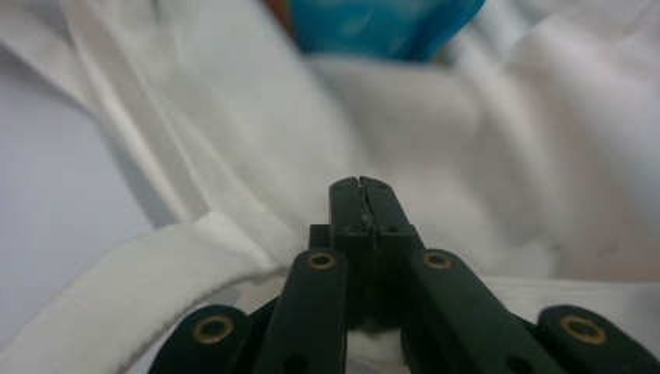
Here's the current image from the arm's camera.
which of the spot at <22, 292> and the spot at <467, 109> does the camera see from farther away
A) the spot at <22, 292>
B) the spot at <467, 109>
B)
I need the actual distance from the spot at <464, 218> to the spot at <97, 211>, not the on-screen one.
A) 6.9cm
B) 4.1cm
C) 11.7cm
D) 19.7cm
D)
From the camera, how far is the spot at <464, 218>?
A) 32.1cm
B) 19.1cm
B)
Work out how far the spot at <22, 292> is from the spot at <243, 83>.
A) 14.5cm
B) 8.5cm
A)
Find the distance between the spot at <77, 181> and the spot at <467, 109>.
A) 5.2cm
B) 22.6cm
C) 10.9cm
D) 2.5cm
B)
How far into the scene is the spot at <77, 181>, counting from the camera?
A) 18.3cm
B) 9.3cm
A)
